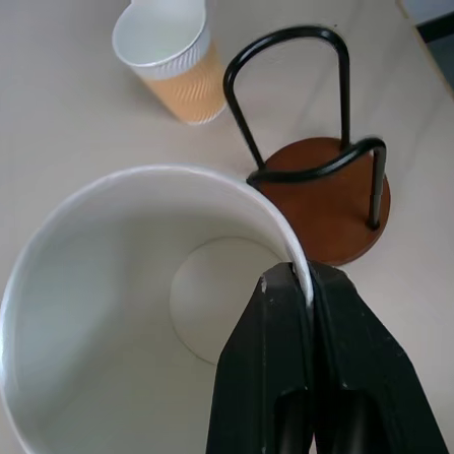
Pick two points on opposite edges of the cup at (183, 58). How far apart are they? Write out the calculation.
Actual size ≈ 6.0 cm
Edges: (135, 72), (215, 49)
Size in pixels = sqrt((215 - 135)^2 + (72 - 49)^2) = 83 px
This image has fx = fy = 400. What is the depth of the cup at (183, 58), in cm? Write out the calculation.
Depth = focal length * actual size / size in pixels = 400 * 6.0 / 83 = 28.9 cm
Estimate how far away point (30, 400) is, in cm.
9.2
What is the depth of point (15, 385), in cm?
9.1
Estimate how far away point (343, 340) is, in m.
0.065
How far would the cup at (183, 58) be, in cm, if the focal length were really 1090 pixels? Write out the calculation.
Depth = focal length * actual size / size in pixels = 1090 * 6.0 / 83 = 78.8 cm
